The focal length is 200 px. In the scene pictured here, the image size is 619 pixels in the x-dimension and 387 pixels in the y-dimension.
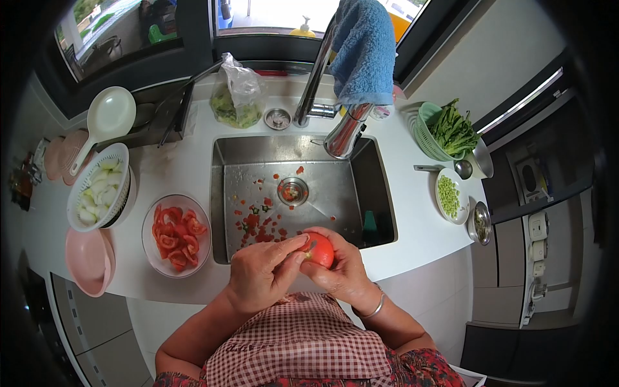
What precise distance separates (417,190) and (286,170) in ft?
1.724

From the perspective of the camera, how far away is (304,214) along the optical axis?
2.573 feet

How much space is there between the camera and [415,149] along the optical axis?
692 mm

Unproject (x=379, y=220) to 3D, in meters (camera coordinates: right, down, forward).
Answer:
(0.267, 0.085, 0.698)

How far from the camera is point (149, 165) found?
1.632ft

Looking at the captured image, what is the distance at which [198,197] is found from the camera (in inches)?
18.94

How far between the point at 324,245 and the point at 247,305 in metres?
0.144

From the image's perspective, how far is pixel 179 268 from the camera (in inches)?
15.56

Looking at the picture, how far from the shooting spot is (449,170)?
0.674 meters

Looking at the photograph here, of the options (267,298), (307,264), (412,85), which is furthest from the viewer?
(412,85)

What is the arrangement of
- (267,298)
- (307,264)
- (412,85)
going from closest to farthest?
(267,298)
(307,264)
(412,85)

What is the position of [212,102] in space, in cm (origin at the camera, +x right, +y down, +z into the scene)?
(-31.4, -31.2, 54.5)

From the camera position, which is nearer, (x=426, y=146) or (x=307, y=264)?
(x=307, y=264)

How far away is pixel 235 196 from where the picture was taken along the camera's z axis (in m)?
0.752

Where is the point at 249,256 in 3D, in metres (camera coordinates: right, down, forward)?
(-0.082, 0.083, 0.263)

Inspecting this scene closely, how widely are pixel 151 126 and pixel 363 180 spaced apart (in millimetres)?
871

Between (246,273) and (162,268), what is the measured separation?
1.109 feet

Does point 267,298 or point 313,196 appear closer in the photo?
point 267,298

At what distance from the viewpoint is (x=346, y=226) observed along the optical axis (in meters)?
0.804

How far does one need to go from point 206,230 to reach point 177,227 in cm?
8.1

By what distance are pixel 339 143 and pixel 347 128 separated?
37 millimetres

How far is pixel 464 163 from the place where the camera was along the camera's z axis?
2.276ft
